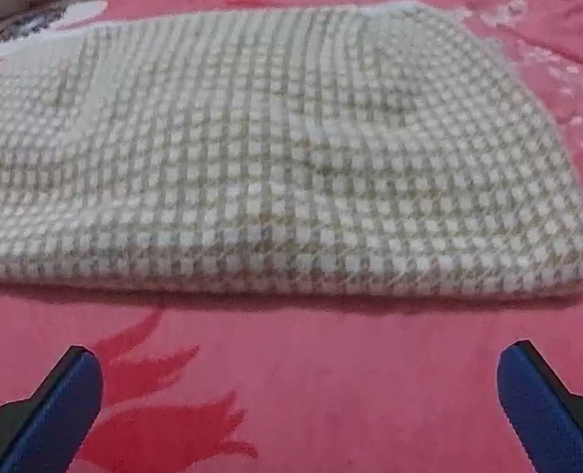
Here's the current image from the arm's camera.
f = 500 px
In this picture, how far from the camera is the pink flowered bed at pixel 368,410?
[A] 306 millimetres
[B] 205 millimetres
B
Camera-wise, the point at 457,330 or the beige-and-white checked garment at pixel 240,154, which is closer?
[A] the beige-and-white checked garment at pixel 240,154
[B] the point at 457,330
B
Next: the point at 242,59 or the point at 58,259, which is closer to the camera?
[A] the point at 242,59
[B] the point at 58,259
B
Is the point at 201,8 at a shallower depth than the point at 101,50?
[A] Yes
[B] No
B
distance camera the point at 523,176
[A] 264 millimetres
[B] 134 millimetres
A
